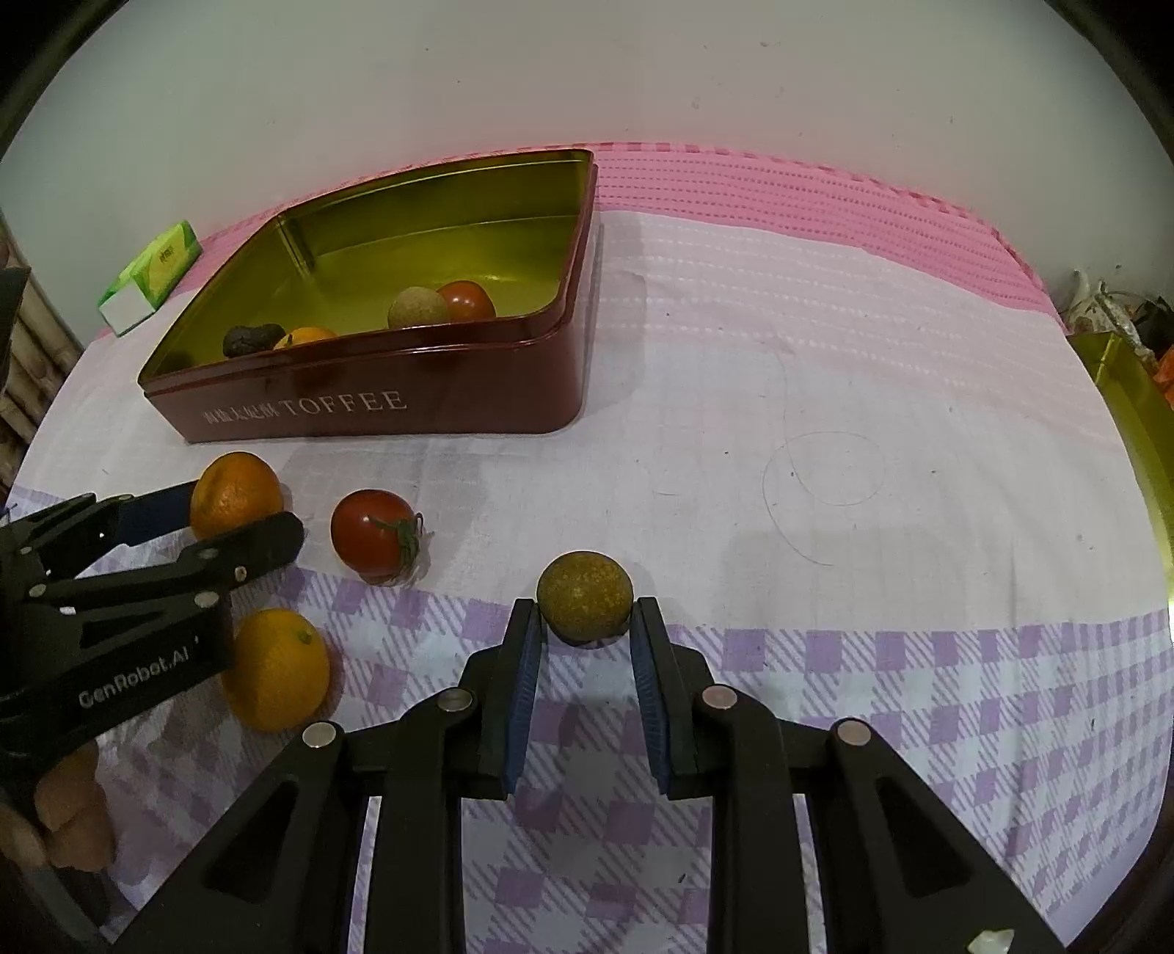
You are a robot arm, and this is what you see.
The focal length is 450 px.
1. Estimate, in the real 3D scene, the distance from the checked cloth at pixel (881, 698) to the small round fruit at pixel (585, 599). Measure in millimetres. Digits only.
98
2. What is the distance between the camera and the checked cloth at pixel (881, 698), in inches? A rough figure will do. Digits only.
4
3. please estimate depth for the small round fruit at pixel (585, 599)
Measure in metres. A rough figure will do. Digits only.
0.11
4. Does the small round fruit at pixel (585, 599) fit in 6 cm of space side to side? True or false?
true
